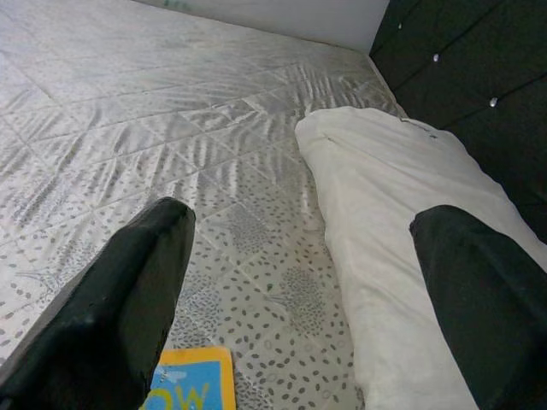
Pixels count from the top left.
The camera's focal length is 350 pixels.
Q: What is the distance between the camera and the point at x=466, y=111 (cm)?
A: 81.5 cm
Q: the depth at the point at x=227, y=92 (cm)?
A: 88.0 cm
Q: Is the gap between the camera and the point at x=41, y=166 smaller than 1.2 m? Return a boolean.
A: True
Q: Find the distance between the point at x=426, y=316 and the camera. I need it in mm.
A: 361 mm
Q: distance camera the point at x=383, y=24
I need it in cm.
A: 124.5 cm
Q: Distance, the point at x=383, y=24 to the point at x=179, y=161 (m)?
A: 1.002 m
